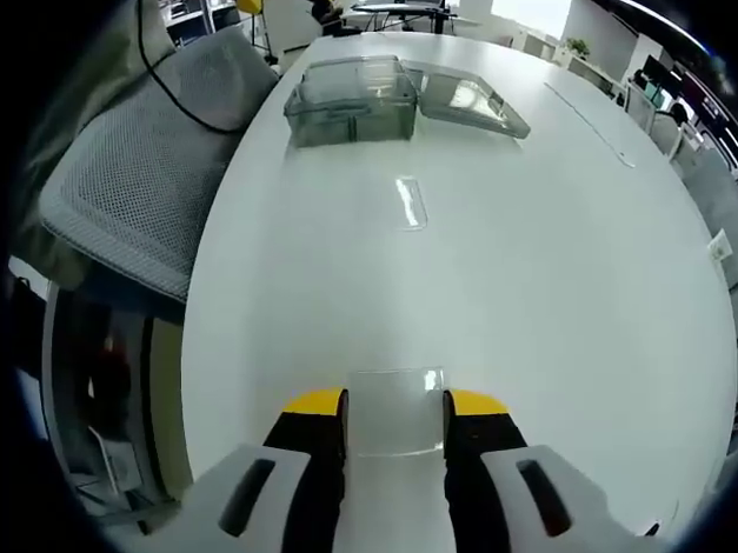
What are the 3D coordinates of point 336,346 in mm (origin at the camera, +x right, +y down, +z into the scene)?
(-19, 39, 135)

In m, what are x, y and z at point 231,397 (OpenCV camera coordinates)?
(-0.087, 0.074, 0.124)

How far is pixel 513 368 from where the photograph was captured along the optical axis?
4.76 inches

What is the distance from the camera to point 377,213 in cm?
17.2

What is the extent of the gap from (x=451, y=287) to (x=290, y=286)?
0.10m

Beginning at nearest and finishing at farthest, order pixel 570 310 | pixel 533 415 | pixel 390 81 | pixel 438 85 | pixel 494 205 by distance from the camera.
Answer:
pixel 533 415, pixel 570 310, pixel 494 205, pixel 390 81, pixel 438 85

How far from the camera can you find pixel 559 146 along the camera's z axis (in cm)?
21.4

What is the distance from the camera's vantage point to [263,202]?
7.30 inches

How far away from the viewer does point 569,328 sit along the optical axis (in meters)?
0.13

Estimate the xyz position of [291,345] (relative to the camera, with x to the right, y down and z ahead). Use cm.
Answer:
(-4.6, 4.0, 13.7)

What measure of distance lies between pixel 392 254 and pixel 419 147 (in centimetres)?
11.8

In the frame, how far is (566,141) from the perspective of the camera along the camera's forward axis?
221 mm

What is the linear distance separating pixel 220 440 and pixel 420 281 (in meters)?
0.17

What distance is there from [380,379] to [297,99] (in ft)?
0.81

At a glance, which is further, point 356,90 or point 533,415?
point 356,90

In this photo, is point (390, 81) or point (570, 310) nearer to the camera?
point (570, 310)

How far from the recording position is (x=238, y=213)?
0.18m

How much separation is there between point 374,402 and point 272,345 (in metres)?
0.07

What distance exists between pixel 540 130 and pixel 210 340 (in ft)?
1.37

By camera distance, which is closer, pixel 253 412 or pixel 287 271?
pixel 253 412

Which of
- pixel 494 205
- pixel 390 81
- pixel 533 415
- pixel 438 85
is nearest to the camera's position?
pixel 533 415

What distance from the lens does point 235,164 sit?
0.21 m

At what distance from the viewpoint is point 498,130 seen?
185mm
